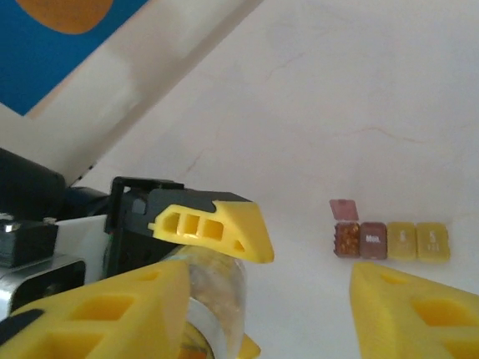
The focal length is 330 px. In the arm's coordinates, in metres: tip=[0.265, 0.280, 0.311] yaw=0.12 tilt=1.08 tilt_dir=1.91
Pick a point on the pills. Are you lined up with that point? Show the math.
Pills: at (219, 280)
Going straight down, the gripper lands at: (375, 342)
Error right in the picture ≈ -0.042 m
Error up in the picture ≈ 0.011 m
Picture right, in the arm's axes = (cos(yaw), sin(yaw)) = (cos(0.12), sin(0.12)) = (0.993, 0.120)
Picture up, in the arm's axes = (-sin(yaw), cos(yaw)) = (-0.120, 0.993)
Move = error right × picture right + error up × picture up = -0.042 × (0.993, 0.120) + 0.011 × (-0.120, 0.993) = (-0.043, 0.006) m
Target = tip + move = (0.265, 0.280) + (-0.043, 0.006) = (0.222, 0.286) m
Distance to move = √((-0.043)² + 0.006²) = 0.043 m
Lined up (within 0.02 m)? 0.043 ≥ 0.02, so no
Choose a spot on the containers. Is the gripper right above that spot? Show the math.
Containers: at (392, 240)
Going straight down, the gripper lands at: (375, 342)
Error right in the picture ≈ 0.034 m
Error up in the picture ≈ 0.094 m
Picture right, in the arm's axes = (cos(yaw), sin(yaw)) = (cos(0.12), sin(0.12)) = (0.993, 0.120)
Picture up, in the arm's axes = (-sin(yaw), cos(yaw)) = (-0.120, 0.993)
Move = error right × picture right + error up × picture up = 0.034 × (0.993, 0.120) + 0.094 × (-0.120, 0.993) = (0.022, 0.097) m
Target = tip + move = (0.265, 0.280) + (0.022, 0.097) = (0.287, 0.377) m
Distance to move = √(0.022² + 0.097²) = 0.099 m
Lined up (within 0.02 m)? 0.099 ≥ 0.02, so no
